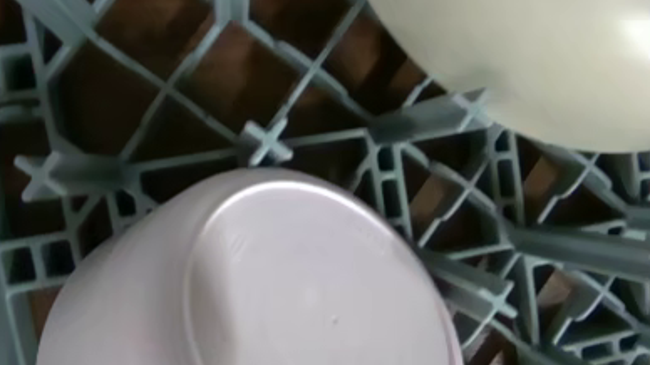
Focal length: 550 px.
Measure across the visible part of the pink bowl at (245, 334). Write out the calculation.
Real size ~ 10.7 cm
Opposite edges: (39, 353), (455, 328)
Size in pixels = sqrt((455 - 39)**2 + (353 - 328)**2) = 417 px
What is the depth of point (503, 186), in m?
0.226
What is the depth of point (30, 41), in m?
0.183
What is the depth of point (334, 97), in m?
0.212
